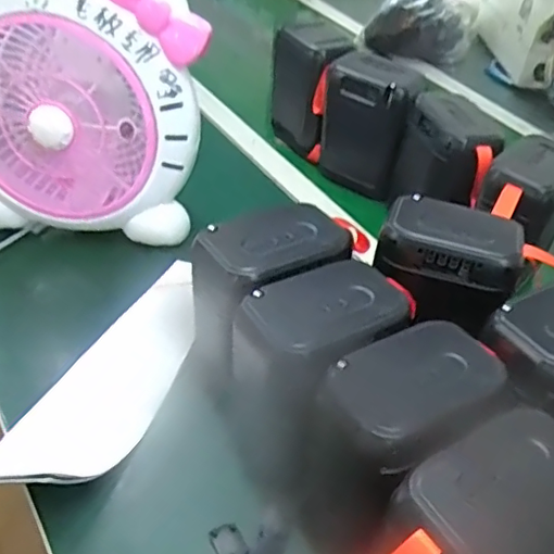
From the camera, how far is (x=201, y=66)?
1209 millimetres

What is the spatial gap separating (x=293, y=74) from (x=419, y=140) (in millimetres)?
221

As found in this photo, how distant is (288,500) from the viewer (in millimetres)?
432

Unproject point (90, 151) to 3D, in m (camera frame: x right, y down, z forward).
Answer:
(-0.185, -0.123, 0.635)

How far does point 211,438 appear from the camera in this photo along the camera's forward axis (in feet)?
1.504

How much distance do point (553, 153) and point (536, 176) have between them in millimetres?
52

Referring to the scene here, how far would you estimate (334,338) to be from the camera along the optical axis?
39.3 centimetres

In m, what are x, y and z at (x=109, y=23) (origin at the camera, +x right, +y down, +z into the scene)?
(-0.145, -0.219, 0.563)

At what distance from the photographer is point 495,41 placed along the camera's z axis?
1.198 metres

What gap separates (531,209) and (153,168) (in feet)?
1.227

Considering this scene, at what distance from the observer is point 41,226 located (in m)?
0.695

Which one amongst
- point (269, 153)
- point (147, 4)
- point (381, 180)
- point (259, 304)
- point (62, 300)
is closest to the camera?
point (259, 304)

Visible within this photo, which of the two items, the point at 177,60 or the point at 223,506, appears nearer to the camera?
the point at 223,506

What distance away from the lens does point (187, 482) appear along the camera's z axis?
44.7cm

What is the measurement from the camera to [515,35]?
112.1cm

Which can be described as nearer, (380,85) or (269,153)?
(380,85)

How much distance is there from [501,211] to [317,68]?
35.0cm

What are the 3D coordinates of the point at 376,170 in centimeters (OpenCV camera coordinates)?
(13.0, -13.7, 79.7)

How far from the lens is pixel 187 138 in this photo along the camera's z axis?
24.51 inches

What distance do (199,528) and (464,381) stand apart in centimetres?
21.8

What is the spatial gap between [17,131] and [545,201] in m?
0.539

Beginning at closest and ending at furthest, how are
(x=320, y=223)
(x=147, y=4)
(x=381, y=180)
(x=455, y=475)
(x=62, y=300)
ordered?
(x=455, y=475) → (x=320, y=223) → (x=147, y=4) → (x=62, y=300) → (x=381, y=180)

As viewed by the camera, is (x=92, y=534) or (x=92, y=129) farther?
(x=92, y=129)
